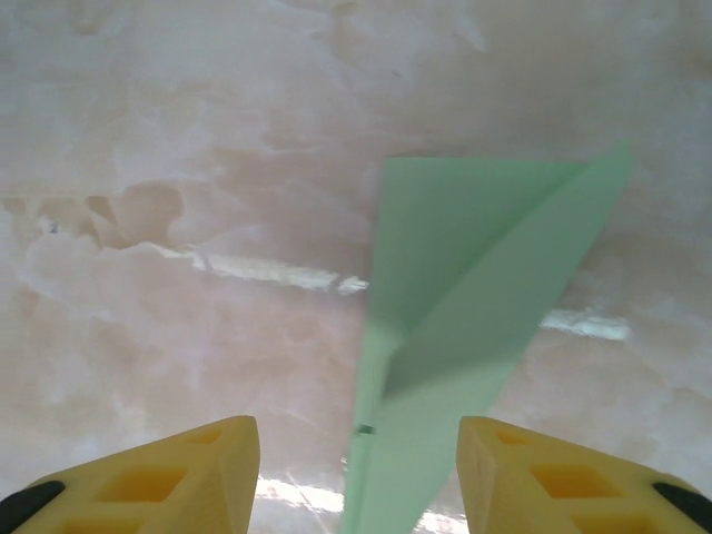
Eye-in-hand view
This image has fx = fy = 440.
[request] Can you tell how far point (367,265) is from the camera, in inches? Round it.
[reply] About 6 inches.
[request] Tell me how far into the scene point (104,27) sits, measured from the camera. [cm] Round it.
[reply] About 17 centimetres.
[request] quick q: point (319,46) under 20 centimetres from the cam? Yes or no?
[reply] Yes.
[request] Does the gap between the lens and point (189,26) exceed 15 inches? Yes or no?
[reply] No.
